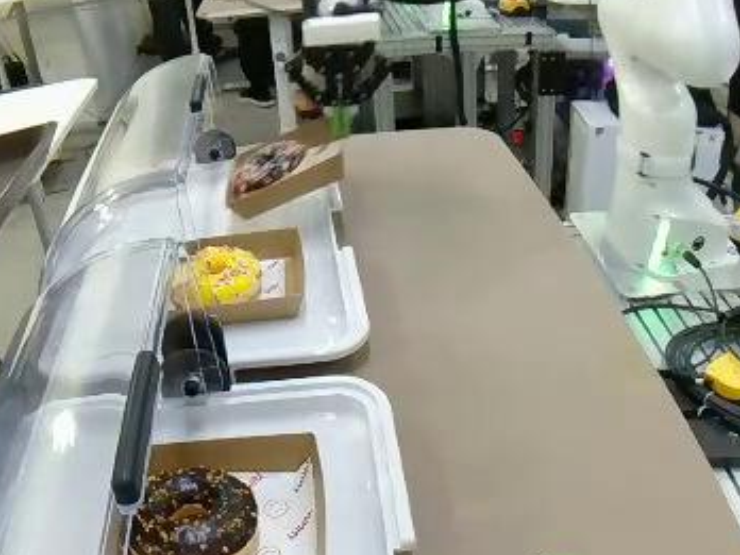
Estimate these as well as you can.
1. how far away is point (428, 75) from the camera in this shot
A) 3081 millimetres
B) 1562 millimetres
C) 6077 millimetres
A
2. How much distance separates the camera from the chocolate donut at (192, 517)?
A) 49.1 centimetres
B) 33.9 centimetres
A
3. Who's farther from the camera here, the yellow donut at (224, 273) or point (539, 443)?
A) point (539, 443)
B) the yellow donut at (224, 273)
B
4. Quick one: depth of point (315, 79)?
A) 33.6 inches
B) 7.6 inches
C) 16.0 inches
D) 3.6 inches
A
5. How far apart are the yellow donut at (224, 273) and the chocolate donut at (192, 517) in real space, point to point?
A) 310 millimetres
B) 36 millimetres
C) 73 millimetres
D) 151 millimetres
A
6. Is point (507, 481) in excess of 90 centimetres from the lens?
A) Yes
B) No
B
